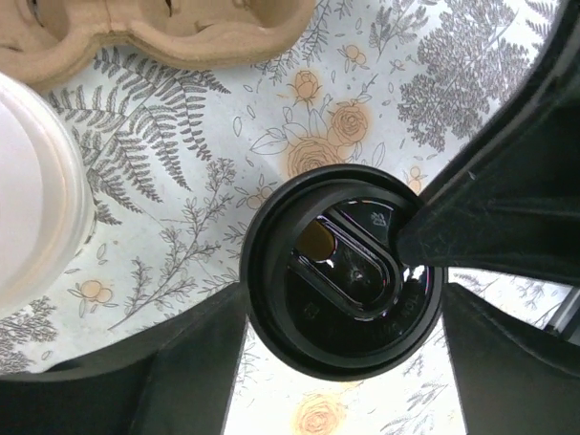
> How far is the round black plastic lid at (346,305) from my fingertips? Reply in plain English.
The Euclidean distance from the gripper fingertips to the round black plastic lid at (346,305) is 1 cm.
